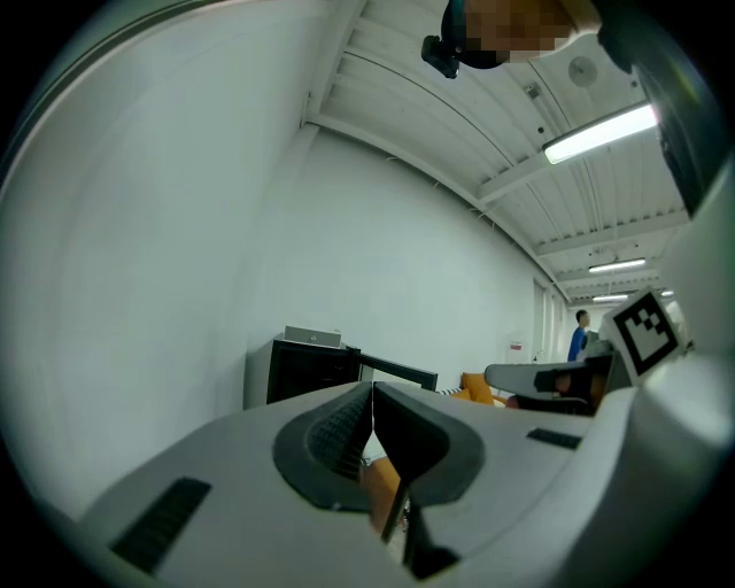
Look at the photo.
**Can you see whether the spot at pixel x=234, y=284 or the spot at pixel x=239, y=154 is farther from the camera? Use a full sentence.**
Out of the spot at pixel x=234, y=284 and the spot at pixel x=239, y=154, the one further from the camera is the spot at pixel x=234, y=284.

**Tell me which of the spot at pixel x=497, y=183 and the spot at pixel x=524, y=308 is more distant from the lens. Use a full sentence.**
As for the spot at pixel x=497, y=183 and the spot at pixel x=524, y=308, the farther away is the spot at pixel x=524, y=308.

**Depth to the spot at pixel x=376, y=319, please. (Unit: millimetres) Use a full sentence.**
The photo places the spot at pixel x=376, y=319 at a depth of 1199 mm.

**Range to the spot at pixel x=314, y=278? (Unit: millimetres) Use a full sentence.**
The distance between the lens and the spot at pixel x=314, y=278 is 1070 mm.

